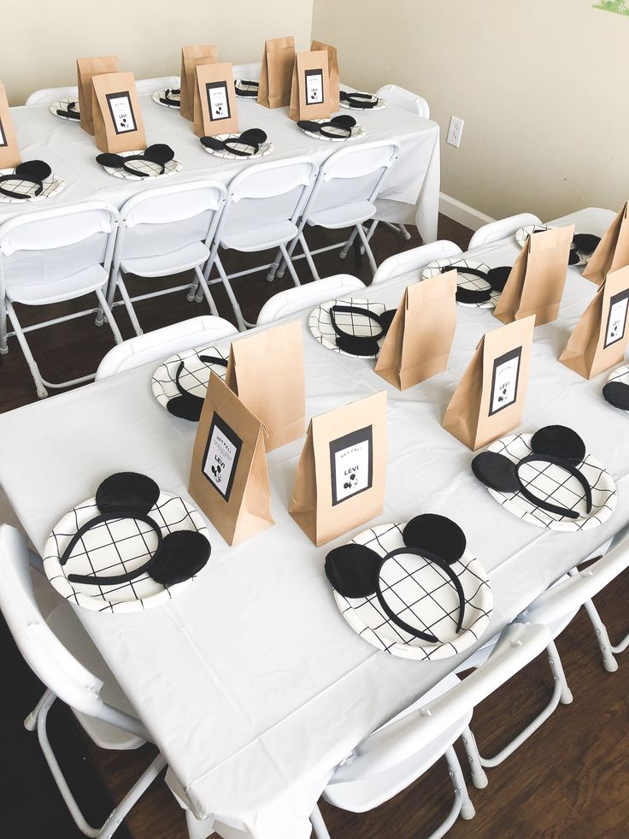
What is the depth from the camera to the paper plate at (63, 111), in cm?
321.1
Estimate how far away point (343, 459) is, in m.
1.485
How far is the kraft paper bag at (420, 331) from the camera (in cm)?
195.4
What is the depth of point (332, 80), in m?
3.564
